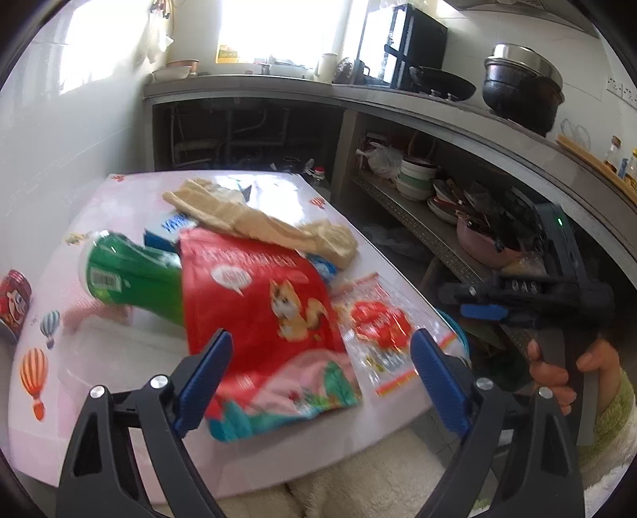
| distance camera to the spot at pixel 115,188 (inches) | 14.5 |
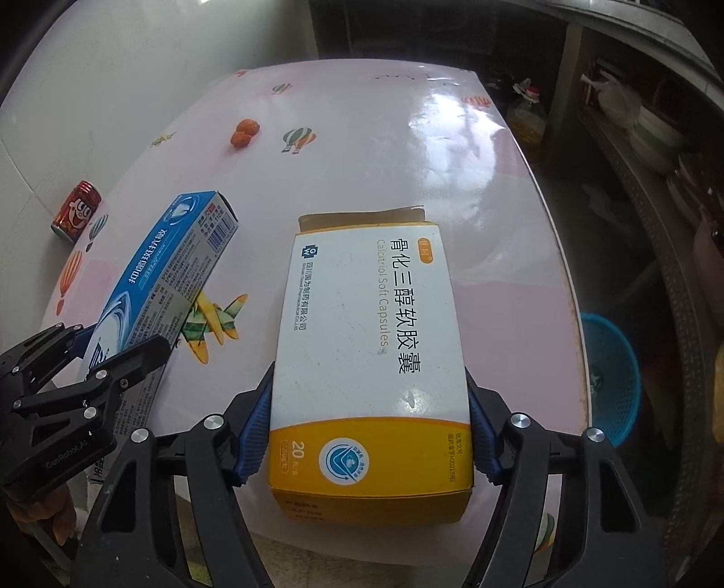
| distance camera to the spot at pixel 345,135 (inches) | 8.8 |
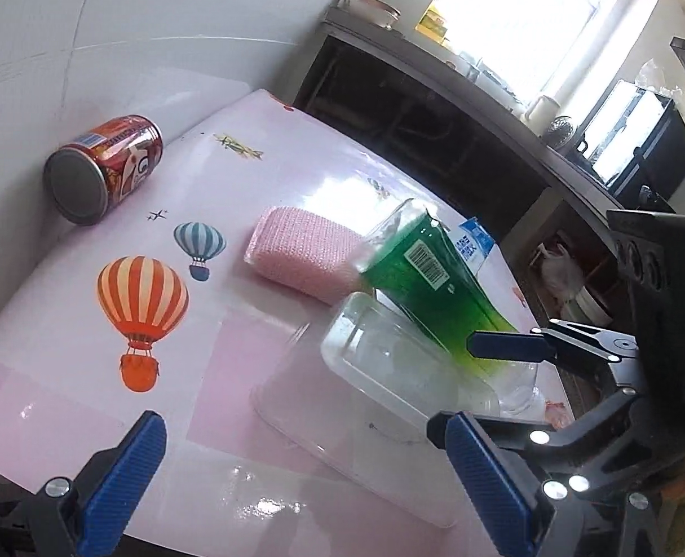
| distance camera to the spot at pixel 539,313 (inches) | 37.7 |
